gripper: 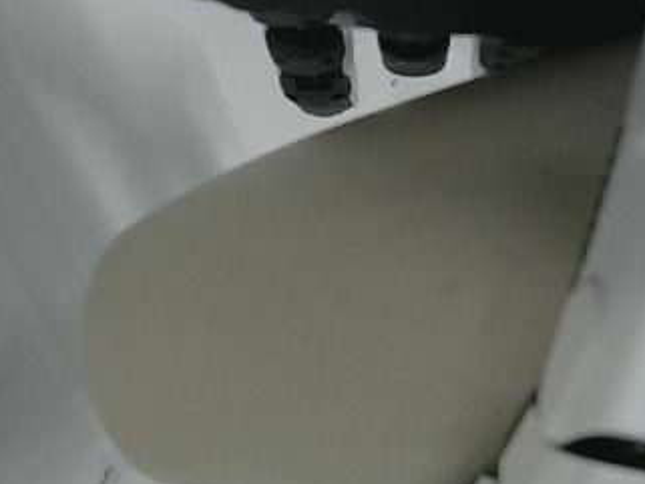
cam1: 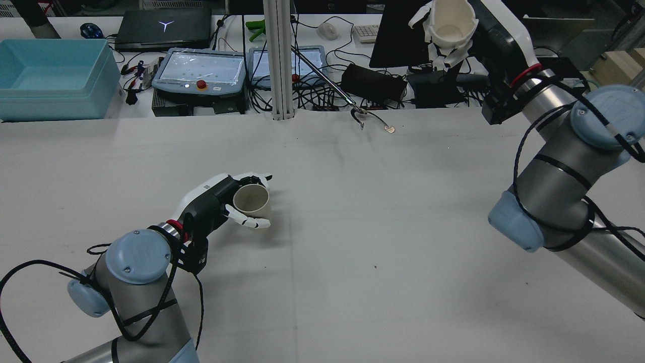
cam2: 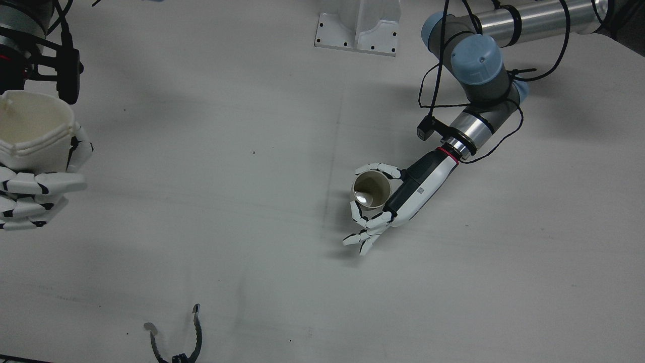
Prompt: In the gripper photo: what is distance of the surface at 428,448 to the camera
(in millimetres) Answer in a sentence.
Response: The surface at 428,448 sits about 119 mm away.

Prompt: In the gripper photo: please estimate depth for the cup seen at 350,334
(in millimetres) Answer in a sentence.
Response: I'd say 121 mm.

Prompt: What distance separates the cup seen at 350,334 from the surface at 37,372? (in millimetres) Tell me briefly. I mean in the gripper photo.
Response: About 149 mm.

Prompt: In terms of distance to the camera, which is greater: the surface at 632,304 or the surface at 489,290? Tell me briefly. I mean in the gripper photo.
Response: The surface at 489,290, I'd say.

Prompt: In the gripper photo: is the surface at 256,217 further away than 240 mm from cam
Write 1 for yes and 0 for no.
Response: 0

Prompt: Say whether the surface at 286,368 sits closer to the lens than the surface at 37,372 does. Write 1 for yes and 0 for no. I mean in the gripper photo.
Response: 1

